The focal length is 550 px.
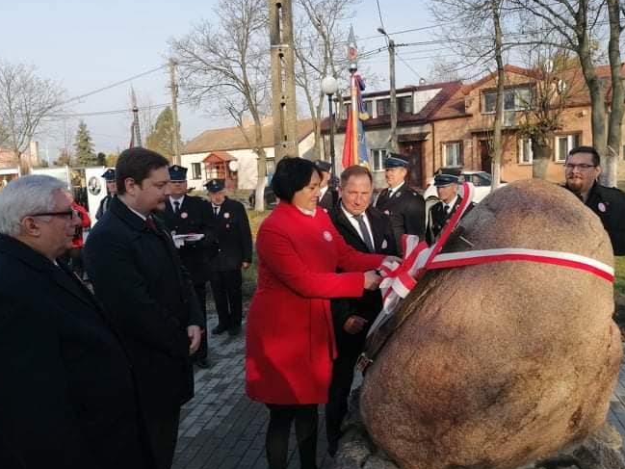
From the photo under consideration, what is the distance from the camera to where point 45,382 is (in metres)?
1.83

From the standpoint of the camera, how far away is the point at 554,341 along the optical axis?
81.6 inches

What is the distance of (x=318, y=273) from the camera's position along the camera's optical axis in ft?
9.19

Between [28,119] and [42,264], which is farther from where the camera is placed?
[28,119]

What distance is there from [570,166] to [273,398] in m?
2.32

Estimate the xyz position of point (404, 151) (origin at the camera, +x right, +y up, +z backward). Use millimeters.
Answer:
(5726, 5132, -34167)

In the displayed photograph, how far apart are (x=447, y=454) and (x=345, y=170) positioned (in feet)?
7.63

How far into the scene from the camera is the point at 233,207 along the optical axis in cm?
685

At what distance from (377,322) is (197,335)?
3.40 ft

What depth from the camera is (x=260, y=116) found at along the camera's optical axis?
109ft

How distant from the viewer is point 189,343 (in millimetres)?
2973

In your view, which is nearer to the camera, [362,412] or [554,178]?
[362,412]

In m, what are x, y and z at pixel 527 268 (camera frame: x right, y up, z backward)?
(0.82, -0.13, -2.11)

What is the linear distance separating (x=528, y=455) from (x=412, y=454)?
1.54 ft

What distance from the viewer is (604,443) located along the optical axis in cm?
250

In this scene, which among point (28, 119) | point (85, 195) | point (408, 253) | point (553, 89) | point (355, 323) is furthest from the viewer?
point (28, 119)

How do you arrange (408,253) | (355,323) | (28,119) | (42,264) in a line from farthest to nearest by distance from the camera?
(28,119) → (355,323) → (408,253) → (42,264)

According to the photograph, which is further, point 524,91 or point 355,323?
point 524,91

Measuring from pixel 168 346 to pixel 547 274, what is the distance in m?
1.79

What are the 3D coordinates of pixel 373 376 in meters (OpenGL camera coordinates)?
(0.27, -0.64, -2.50)

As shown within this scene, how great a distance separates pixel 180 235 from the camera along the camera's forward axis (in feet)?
19.9

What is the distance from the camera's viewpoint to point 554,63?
26585 millimetres

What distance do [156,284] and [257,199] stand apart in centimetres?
2091
